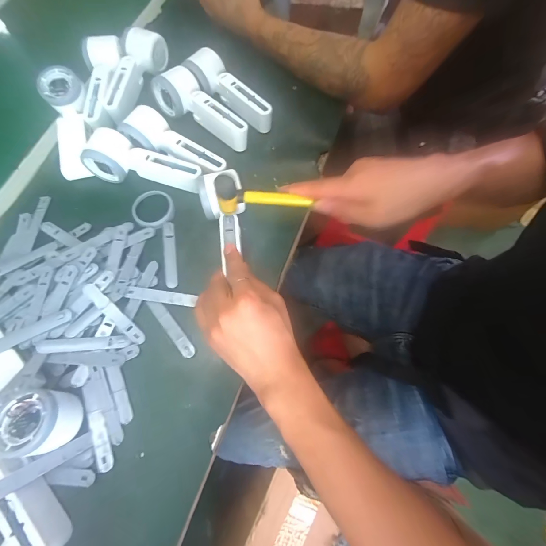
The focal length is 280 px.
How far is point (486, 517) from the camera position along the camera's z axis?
81.1cm

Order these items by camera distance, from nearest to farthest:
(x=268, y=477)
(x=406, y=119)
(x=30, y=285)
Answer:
(x=30, y=285), (x=268, y=477), (x=406, y=119)

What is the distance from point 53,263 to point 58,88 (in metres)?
0.268

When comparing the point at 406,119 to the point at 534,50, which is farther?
the point at 406,119

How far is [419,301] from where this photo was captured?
458 millimetres

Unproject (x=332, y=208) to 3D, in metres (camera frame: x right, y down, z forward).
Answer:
(0.065, -0.071, 0.311)

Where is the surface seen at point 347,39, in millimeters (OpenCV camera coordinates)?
(107, -336, 405)

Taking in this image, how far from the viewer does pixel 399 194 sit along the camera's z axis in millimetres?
285

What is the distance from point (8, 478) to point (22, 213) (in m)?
0.322

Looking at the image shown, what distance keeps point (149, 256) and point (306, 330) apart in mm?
956

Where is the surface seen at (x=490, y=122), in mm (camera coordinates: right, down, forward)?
(395, -275, 518)

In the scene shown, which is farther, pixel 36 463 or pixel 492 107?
pixel 492 107

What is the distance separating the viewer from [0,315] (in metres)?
0.326

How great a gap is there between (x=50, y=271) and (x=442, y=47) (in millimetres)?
555

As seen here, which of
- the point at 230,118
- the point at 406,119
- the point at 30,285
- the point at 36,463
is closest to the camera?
the point at 36,463

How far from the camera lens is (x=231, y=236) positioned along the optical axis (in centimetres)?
34.1

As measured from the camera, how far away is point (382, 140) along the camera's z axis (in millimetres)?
590

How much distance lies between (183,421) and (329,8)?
68.4 centimetres

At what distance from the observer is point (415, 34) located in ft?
1.127

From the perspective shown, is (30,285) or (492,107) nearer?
(30,285)

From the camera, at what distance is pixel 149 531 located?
290mm

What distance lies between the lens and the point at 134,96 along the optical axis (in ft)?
1.458

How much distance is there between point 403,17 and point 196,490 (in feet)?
1.941
